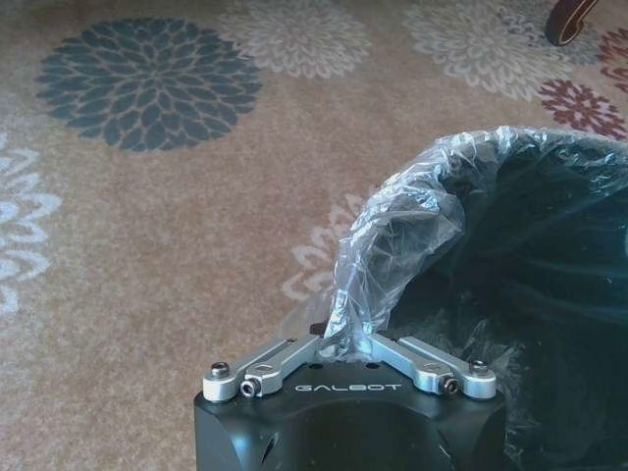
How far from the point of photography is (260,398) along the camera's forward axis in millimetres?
122

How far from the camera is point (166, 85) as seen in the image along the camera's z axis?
691 millimetres

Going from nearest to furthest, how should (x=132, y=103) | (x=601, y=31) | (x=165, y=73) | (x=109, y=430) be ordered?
1. (x=109, y=430)
2. (x=132, y=103)
3. (x=165, y=73)
4. (x=601, y=31)

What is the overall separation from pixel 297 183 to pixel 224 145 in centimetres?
14.0

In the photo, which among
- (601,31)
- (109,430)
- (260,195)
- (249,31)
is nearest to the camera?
(109,430)

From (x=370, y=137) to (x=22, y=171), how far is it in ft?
1.82

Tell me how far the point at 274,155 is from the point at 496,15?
2.800ft

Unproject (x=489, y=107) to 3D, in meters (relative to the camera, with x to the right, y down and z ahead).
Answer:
(0.374, -0.288, 0.829)

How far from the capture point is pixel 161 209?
556 millimetres

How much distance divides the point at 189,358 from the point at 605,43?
4.443ft

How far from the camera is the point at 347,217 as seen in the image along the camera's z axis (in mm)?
606

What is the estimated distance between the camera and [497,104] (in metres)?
0.84

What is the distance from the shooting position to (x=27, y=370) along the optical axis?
0.42 m

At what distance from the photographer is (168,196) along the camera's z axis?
570 mm

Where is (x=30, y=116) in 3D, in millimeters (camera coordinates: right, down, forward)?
(-448, -197, 603)

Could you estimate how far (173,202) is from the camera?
22.28 inches

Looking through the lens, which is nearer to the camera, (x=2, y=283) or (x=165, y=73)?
(x=2, y=283)

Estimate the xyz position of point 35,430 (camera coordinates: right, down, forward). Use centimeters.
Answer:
(-28.8, 19.5, 39.4)

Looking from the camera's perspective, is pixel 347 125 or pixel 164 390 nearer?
pixel 164 390

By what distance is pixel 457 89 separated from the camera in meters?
0.84

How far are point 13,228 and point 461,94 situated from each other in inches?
33.19

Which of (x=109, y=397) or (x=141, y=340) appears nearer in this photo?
(x=109, y=397)

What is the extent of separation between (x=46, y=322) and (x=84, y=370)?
0.254 feet
